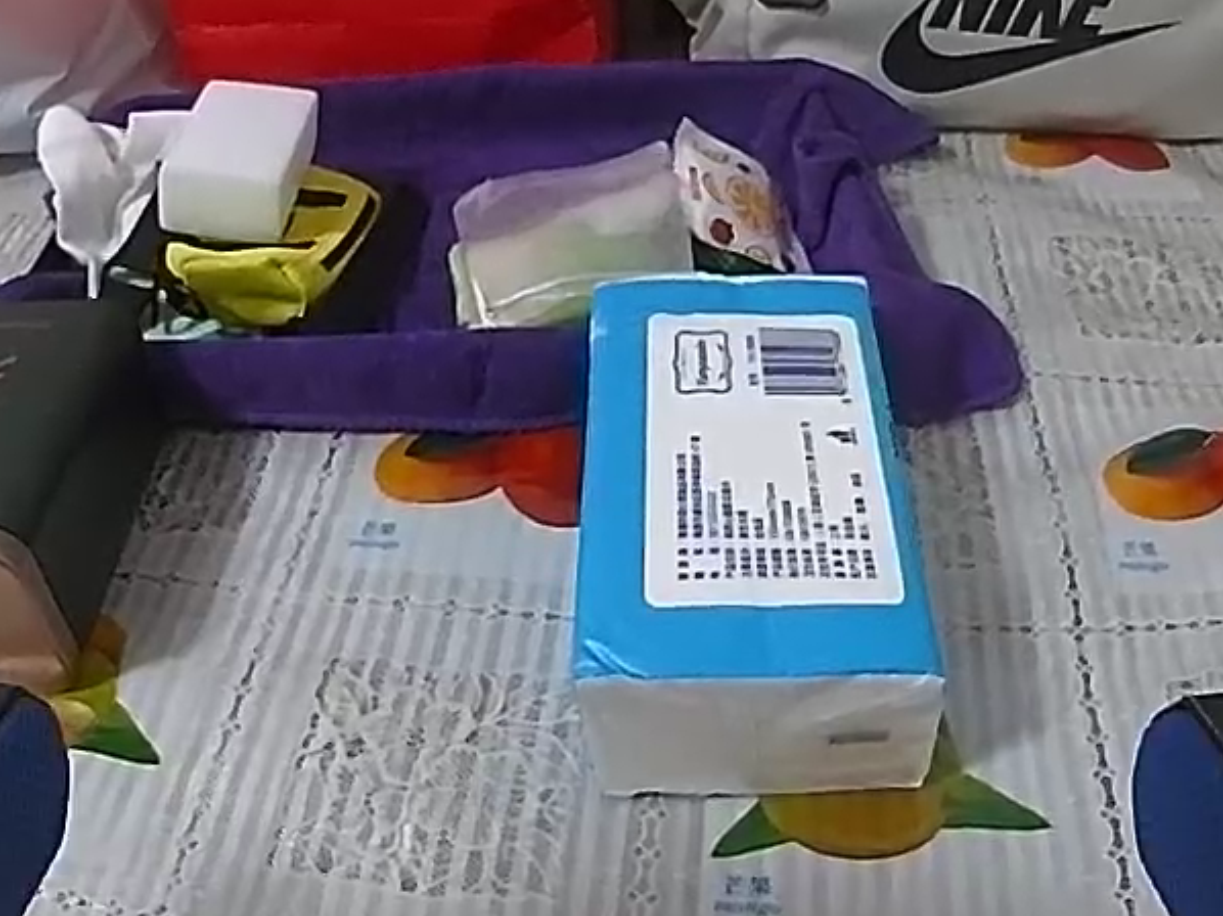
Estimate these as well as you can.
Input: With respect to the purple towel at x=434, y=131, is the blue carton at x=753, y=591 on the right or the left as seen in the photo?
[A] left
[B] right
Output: [B]
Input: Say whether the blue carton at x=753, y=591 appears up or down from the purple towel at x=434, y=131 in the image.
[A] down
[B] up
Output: [A]
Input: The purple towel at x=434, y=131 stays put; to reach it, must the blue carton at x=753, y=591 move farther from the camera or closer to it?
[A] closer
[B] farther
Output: [B]
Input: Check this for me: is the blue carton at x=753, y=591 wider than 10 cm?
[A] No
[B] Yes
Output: [A]
